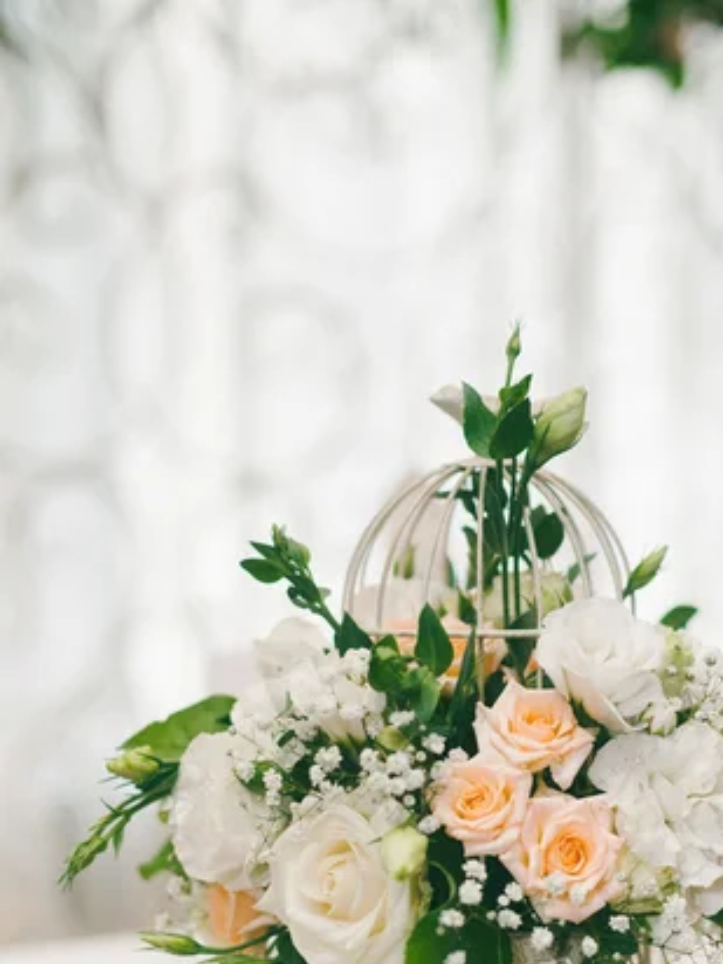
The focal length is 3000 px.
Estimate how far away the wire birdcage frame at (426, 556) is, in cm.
118.0
